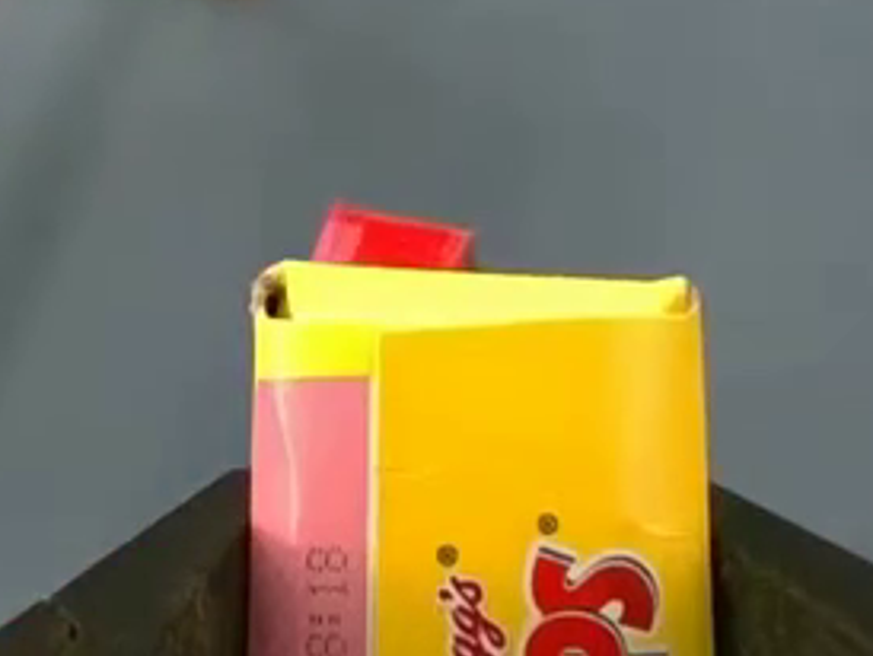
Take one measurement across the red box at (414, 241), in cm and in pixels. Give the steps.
Real span: about 4.3 cm
Edge pixels: (322, 231), (471, 248)
Span in the image = sqrt((471 - 322)^2 + (248 - 231)^2) = 150 px
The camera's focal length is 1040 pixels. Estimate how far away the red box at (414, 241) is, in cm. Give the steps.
Depth = focal length * real span / span in the image = 1040 * 4.3 / 150 = 29.8 cm
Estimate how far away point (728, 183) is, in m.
0.431
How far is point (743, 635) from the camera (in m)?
0.084
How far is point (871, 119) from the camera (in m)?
0.435
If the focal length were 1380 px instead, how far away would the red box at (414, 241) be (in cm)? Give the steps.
Depth = focal length * real span / span in the image = 1380 * 4.3 / 150 = 39.6 cm
